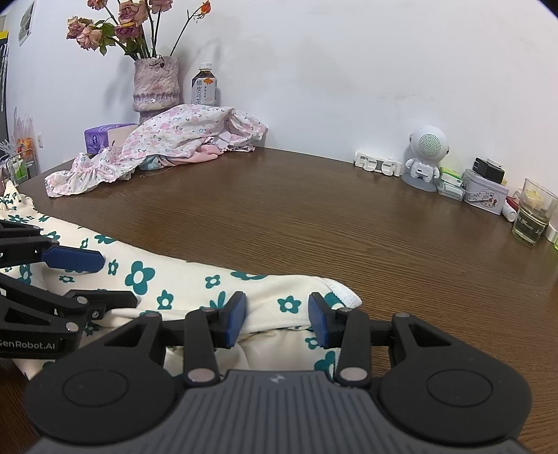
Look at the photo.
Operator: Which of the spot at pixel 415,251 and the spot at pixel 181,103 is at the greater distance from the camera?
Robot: The spot at pixel 181,103.
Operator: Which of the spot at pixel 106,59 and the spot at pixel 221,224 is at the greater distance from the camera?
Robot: The spot at pixel 106,59.
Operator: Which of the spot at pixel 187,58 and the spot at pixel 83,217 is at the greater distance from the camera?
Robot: The spot at pixel 187,58.
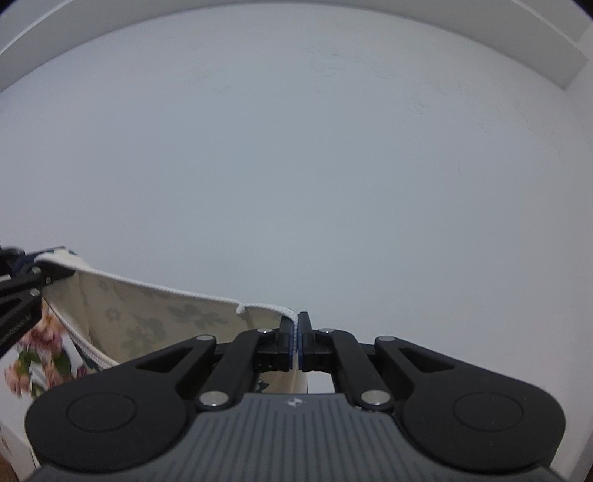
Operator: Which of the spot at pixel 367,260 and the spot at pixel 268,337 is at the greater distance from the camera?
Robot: The spot at pixel 367,260.
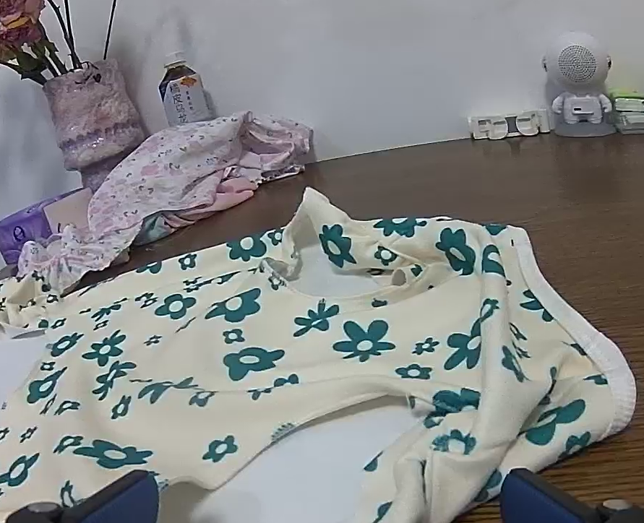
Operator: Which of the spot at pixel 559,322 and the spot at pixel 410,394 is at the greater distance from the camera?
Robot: The spot at pixel 559,322.
